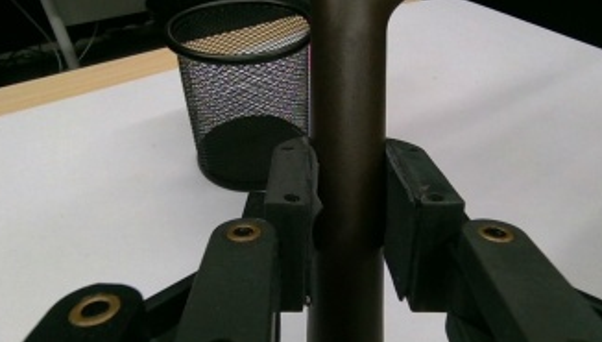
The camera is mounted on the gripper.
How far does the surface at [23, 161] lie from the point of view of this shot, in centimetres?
29.8
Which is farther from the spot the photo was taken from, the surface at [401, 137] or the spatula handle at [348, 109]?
surface at [401, 137]
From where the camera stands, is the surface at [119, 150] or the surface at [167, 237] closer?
surface at [167, 237]
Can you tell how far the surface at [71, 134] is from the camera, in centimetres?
32.4
